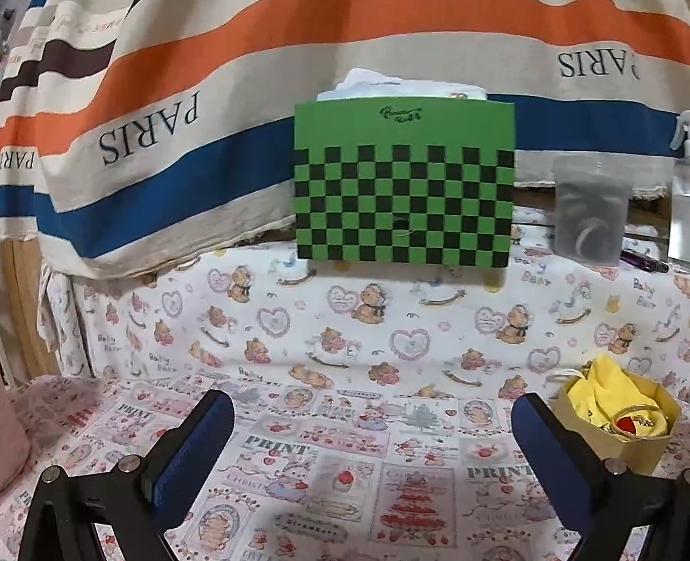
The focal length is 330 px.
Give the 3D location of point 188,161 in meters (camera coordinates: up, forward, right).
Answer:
(0.118, 0.285, -0.156)

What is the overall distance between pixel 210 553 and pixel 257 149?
0.333 metres

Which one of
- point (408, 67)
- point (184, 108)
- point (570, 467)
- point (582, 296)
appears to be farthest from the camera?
point (408, 67)

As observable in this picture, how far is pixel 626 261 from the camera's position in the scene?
10.64 inches

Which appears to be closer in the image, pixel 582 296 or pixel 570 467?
pixel 570 467

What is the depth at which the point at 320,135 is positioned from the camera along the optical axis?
24.2 centimetres

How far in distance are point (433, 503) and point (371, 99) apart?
293 mm

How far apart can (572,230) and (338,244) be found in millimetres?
227

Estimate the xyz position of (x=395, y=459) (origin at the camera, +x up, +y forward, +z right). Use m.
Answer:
(-0.136, 0.222, 0.037)

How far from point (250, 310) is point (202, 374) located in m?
0.115

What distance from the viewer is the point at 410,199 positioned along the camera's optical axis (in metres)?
0.241

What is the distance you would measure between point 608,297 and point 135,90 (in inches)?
20.07

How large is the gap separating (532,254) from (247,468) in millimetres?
309

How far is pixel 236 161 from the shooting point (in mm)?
297

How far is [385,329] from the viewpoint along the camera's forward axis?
29.3cm

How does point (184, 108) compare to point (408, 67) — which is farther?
point (408, 67)

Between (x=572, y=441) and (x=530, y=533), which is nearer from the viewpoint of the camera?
(x=572, y=441)

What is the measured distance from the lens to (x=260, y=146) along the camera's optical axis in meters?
0.300

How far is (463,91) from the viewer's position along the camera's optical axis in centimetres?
24.0

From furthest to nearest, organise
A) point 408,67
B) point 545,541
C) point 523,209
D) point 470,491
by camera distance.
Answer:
point 523,209 → point 408,67 → point 470,491 → point 545,541

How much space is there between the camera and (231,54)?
0.836ft

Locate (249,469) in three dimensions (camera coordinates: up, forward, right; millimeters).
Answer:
(-137, 207, -73)

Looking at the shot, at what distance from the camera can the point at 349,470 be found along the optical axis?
0.212m
